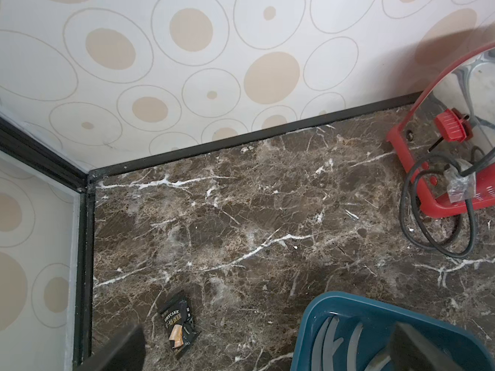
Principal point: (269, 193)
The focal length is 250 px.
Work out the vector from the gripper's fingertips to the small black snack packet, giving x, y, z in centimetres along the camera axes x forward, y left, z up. 29.4, 14.4, -12.1
